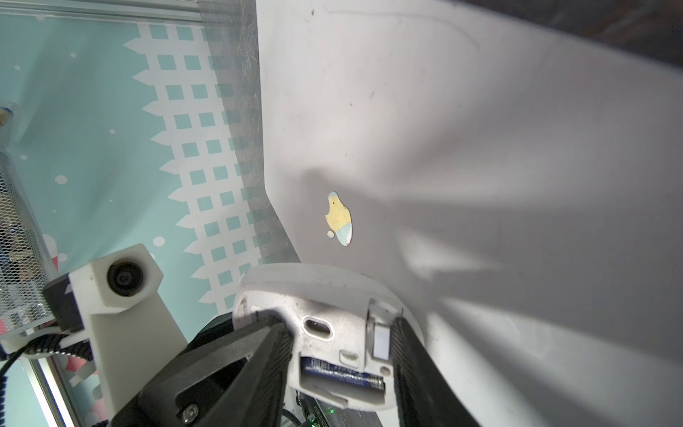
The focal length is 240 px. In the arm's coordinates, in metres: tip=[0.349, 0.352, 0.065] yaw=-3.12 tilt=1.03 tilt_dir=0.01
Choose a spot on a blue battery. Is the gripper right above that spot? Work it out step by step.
Blue battery: at (314, 367)
Where the gripper would land: (362, 328)
Error right in the image ≈ -0.015 m
Error up in the image ≈ -0.032 m
Image right, in the arm's axes = (cos(yaw), sin(yaw)) = (cos(-3.12), sin(-3.12)) = (-1.000, -0.022)
Image up, in the arm's axes = (-sin(yaw), cos(yaw)) = (0.022, -1.000)
Move = error right × image right + error up × image up = -0.015 × (-1.000, -0.022) + (-0.032) × (0.022, -1.000) = (0.014, 0.032) m
New position = tip + move = (0.349, 0.352) + (0.014, 0.032) = (0.363, 0.384) m
Distance to move = √(0.014² + 0.032²) = 0.035 m
Lined up (within 0.02 m)? 0.035 ≥ 0.02, so no
